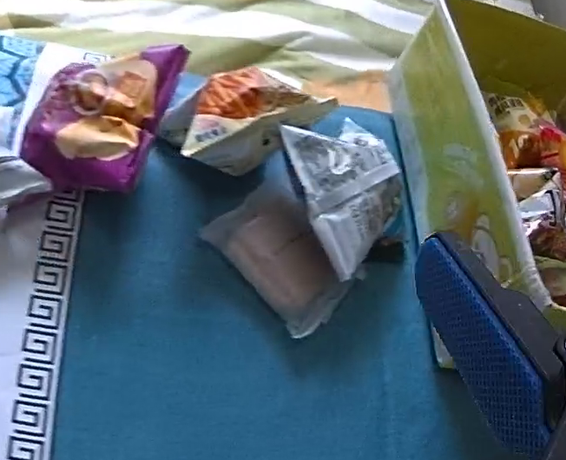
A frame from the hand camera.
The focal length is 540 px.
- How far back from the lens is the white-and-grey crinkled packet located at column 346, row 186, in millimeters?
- Relative to the camera, the white-and-grey crinkled packet located at column 346, row 186 sits at a depth of 353 millimeters.
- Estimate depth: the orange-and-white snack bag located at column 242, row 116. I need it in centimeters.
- Relative to the camera, the orange-and-white snack bag located at column 242, row 116 sits at a depth of 35.5 centimeters.
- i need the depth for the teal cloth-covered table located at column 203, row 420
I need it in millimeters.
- In this image, the depth of the teal cloth-covered table located at column 203, row 420 is roughly 327 millimeters.
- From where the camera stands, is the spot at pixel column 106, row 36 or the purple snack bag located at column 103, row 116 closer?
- Comparing the spot at pixel column 106, row 36 and the purple snack bag located at column 103, row 116, the smaller distance from the camera belongs to the purple snack bag located at column 103, row 116.
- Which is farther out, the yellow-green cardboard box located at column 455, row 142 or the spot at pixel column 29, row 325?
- In this photo, of the yellow-green cardboard box located at column 455, row 142 and the spot at pixel column 29, row 325, the more distant one is the yellow-green cardboard box located at column 455, row 142.
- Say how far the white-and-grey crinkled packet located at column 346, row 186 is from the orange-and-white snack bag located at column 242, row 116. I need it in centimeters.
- distance from the white-and-grey crinkled packet located at column 346, row 186 to the orange-and-white snack bag located at column 242, row 116 is roughly 8.4 centimeters
